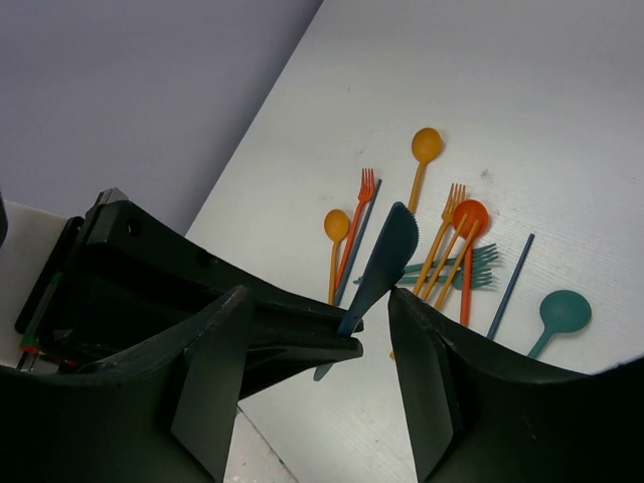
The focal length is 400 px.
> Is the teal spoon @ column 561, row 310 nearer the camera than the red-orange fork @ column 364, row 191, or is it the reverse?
teal spoon
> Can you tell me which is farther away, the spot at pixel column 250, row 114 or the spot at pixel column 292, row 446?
spot at pixel column 250, row 114
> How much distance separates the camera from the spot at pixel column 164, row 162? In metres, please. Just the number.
0.735
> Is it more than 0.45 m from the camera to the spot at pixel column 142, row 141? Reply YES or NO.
YES.
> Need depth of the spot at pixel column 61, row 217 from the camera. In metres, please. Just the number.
0.158
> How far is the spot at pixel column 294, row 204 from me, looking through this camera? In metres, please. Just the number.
0.640
